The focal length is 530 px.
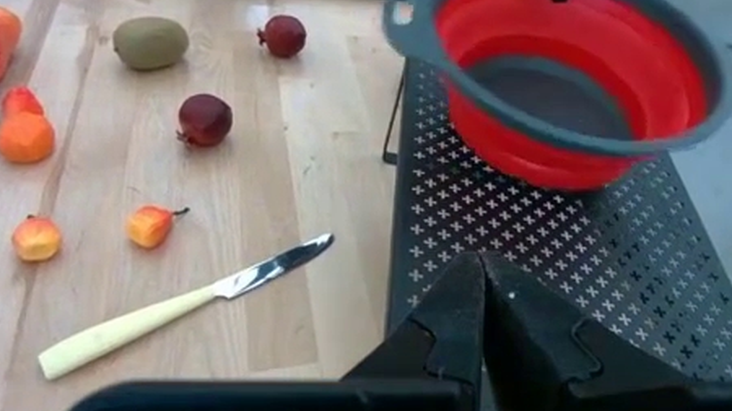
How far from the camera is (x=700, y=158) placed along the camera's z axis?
2.168 metres

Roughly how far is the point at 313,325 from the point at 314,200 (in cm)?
12.8

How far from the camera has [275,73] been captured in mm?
613

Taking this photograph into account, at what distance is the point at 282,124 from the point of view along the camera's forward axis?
1.820ft

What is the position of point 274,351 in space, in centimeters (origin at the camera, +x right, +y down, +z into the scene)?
(-6.4, 10.5, 39.1)

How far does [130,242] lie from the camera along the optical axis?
0.435 metres

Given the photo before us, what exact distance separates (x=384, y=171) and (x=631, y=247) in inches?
10.50

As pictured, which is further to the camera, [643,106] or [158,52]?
[158,52]

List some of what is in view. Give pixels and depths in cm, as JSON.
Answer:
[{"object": "rubbery red colander", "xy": [570, 59], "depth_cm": 40.0}, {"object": "matt black perforated metal rack", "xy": [555, 262], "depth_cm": 30.4}]

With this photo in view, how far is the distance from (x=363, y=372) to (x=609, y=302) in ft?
0.894

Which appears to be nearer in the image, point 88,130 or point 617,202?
point 617,202

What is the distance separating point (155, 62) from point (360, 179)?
254 mm

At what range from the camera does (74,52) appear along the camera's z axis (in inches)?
22.73

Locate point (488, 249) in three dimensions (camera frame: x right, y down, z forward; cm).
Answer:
(7.3, 2.6, 30.3)

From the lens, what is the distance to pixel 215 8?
0.682 metres

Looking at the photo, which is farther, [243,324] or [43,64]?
[43,64]

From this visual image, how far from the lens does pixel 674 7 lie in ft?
1.164

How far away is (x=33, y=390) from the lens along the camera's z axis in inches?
13.92
